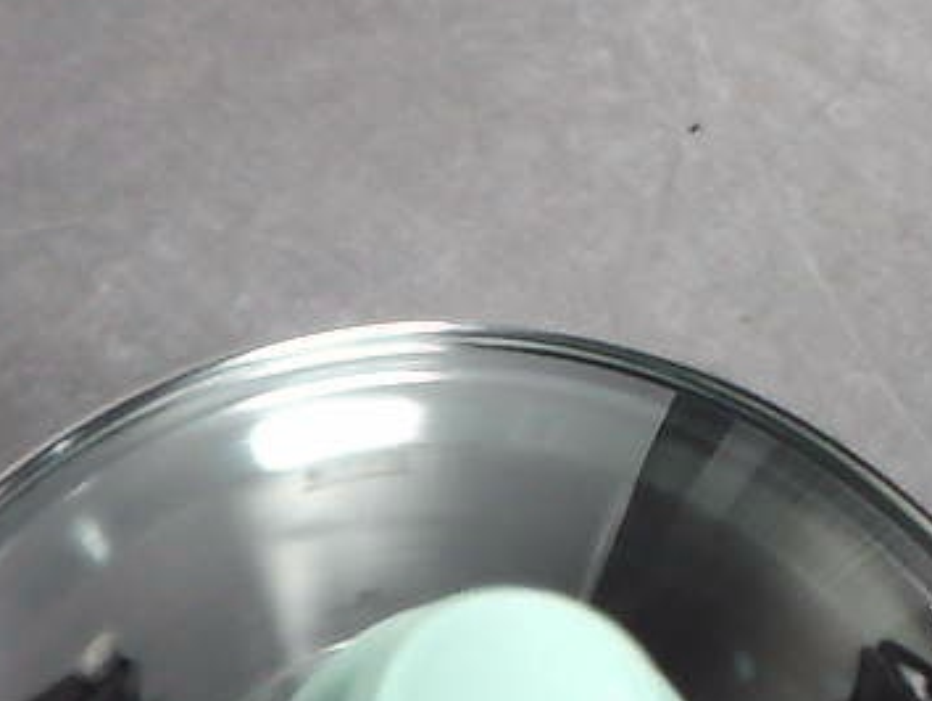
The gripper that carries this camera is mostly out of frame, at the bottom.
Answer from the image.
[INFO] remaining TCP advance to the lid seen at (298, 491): 6.0 centimetres
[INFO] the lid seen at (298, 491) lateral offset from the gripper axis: 3.2 centimetres left
